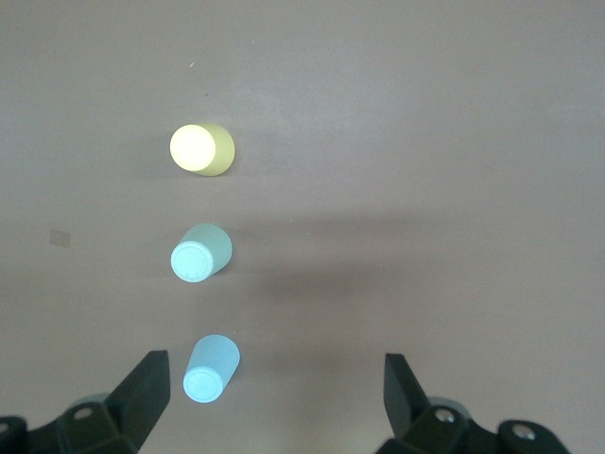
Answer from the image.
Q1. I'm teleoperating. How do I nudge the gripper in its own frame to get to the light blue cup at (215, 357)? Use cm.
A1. left: 11.8, down: 17.1, forward: 35.6

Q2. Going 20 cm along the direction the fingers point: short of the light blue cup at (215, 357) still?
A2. yes

